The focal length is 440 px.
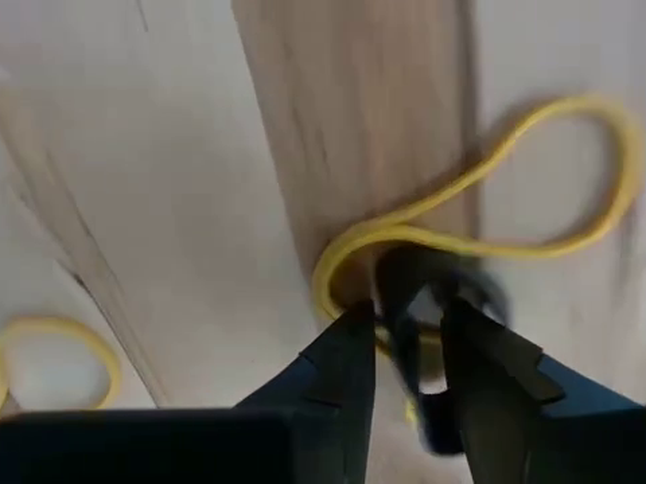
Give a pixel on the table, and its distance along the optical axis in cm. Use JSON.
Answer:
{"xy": [136, 202], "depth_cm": 10.0}

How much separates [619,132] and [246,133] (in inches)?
3.11

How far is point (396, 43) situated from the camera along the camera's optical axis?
8.1 centimetres

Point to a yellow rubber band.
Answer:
[499,202]

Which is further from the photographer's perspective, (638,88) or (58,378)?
(58,378)

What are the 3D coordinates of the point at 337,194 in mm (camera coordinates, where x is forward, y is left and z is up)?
(97, -3, 11)

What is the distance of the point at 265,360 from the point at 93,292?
0.150 feet

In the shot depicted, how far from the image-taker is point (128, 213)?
10.1cm

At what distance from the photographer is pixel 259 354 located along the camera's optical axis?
0.121 meters

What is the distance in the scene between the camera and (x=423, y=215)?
9.8cm

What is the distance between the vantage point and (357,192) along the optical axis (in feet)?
0.316

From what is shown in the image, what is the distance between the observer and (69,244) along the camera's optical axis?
0.346ft

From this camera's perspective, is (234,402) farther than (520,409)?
Yes

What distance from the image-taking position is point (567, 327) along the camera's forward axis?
11.4 centimetres

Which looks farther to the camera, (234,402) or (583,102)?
(234,402)

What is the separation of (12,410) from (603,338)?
168 mm

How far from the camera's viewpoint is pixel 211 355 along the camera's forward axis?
12.2cm

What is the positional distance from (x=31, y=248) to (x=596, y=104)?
0.419 feet

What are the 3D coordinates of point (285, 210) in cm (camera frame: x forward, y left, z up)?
(9.9, 0.8, 0.7)
